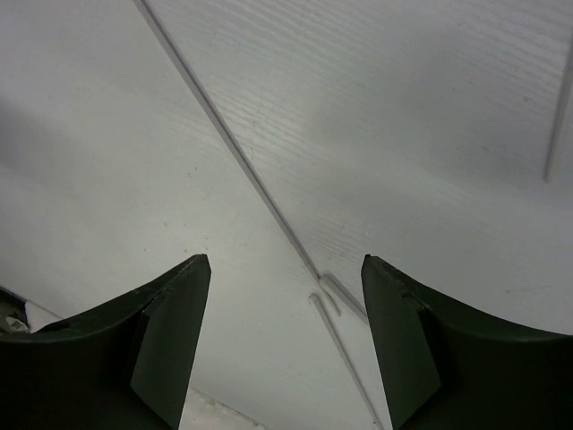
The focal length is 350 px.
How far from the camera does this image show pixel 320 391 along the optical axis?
31.0 cm

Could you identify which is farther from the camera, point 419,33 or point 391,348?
point 419,33

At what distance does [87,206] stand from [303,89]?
0.20 meters

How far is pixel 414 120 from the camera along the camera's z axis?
0.553 feet

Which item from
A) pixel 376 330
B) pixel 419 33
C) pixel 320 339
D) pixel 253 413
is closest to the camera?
pixel 376 330

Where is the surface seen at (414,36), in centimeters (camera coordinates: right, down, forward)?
(5.7, -7.6, 15.0)

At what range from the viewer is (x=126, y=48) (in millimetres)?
195

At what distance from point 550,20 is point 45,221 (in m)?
0.36

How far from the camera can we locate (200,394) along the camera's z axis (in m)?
0.38

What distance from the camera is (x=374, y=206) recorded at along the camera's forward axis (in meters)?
0.20

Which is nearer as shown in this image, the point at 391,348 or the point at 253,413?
the point at 391,348

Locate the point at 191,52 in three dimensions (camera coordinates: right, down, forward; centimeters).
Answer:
(-4.9, -8.5, 18.4)

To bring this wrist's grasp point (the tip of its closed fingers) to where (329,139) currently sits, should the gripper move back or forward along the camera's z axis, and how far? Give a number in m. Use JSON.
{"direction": "forward", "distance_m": 0.038}

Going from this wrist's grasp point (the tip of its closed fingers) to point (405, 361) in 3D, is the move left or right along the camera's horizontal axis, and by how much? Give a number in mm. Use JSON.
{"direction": "right", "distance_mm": 32}

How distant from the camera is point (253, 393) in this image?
349 millimetres

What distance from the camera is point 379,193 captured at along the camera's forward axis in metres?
0.19

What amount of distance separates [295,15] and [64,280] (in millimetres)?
329

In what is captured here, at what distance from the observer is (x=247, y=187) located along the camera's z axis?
21.9cm

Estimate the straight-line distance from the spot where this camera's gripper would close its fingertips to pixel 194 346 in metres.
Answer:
0.05

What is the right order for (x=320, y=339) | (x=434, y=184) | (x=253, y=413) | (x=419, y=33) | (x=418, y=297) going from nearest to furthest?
(x=418, y=297), (x=419, y=33), (x=434, y=184), (x=320, y=339), (x=253, y=413)

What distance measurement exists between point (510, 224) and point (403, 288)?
0.12m

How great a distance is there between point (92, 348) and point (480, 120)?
0.17 metres

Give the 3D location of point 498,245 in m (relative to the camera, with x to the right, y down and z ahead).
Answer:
(0.116, 0.017, 0.189)

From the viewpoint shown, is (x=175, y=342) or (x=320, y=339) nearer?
(x=175, y=342)

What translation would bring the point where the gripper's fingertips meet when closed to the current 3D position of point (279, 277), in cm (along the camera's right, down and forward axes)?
(-0.3, 2.5, 10.2)

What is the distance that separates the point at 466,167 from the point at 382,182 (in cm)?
4.1

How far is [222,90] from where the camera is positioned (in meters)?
0.19
